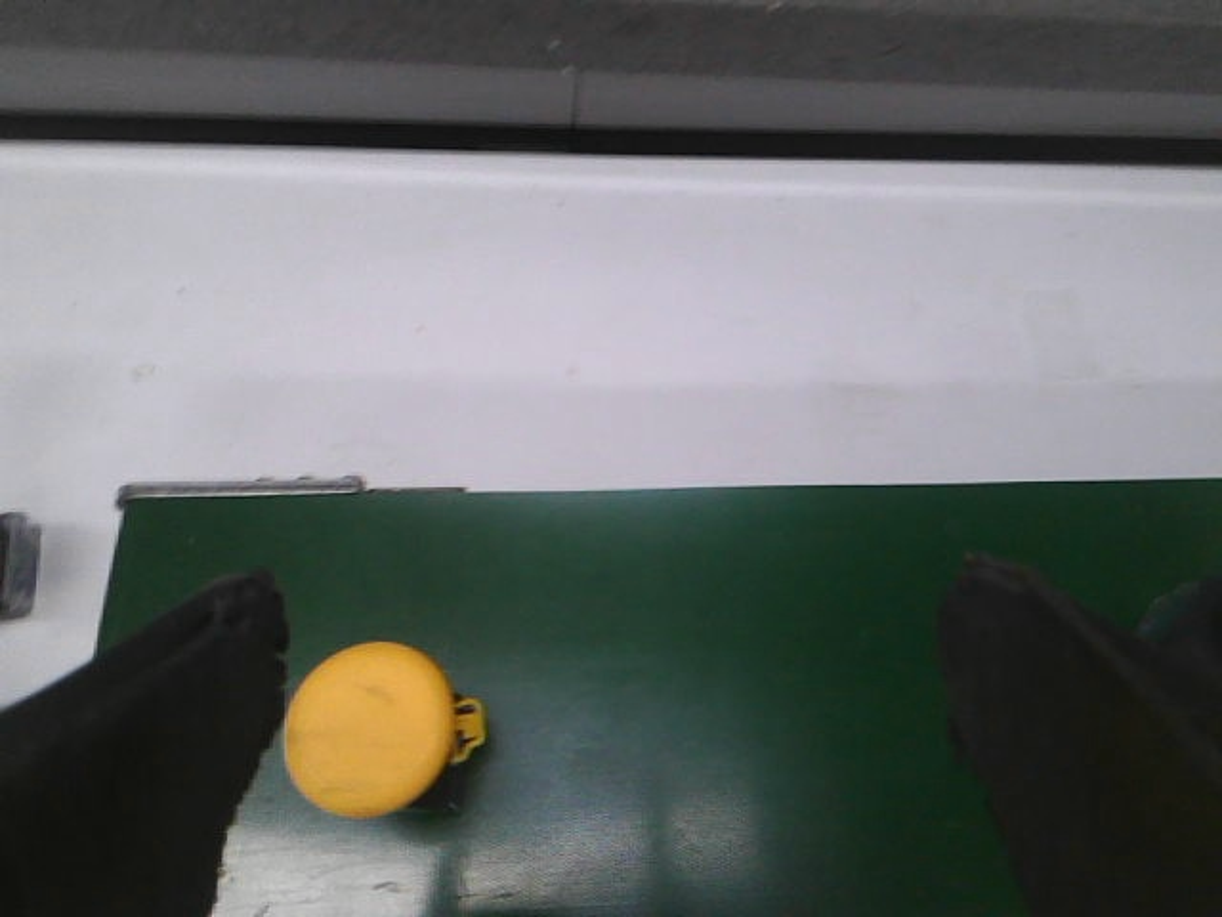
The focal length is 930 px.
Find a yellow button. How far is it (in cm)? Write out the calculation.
Location: (371, 715)
Endpoints: (370, 642), (370, 816)
Size in the image = 816 - 642 = 174 px
Real size ~ 3.9 cm
Depth = focal length * real size / size in the image = 930 * 3.9 / 174 = 20.8 cm
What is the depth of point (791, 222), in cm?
45.0
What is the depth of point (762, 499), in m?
0.32
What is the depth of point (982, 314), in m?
0.43
